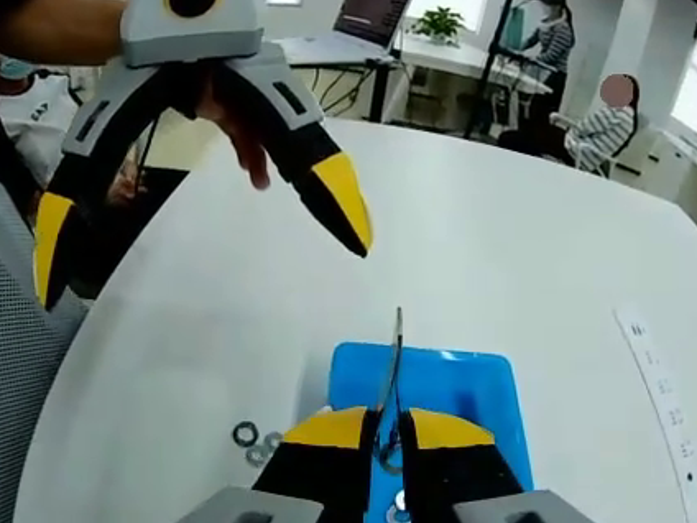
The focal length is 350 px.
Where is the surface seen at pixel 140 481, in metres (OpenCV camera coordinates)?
(-0.148, 0.148, 0.171)

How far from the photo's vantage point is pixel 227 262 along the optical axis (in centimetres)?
33.5

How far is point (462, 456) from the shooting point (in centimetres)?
7.5

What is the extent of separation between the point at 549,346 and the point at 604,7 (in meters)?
4.621

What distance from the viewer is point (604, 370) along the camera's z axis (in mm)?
269

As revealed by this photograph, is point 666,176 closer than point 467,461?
No

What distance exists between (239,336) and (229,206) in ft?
0.625

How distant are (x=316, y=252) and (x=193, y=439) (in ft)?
0.720

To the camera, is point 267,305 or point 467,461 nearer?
point 467,461

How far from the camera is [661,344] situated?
0.292m

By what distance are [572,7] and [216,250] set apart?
179.12 inches

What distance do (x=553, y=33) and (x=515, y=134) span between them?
27.99 inches

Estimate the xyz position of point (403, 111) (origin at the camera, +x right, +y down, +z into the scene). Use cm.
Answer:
(47.0, -135.4, 289.6)

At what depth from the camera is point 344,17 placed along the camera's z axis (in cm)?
80.4

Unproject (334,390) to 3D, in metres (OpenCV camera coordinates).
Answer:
(-0.010, 0.079, 0.203)

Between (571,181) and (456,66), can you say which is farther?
(456,66)

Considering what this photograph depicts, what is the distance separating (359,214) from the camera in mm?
158

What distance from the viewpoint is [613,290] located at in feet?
1.183

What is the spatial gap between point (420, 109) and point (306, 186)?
3.137 metres

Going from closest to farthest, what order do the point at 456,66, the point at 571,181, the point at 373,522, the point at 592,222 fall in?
the point at 373,522 → the point at 592,222 → the point at 571,181 → the point at 456,66

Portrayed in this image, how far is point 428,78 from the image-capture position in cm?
276.5

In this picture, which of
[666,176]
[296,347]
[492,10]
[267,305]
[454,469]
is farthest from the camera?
[492,10]

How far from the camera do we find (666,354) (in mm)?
280
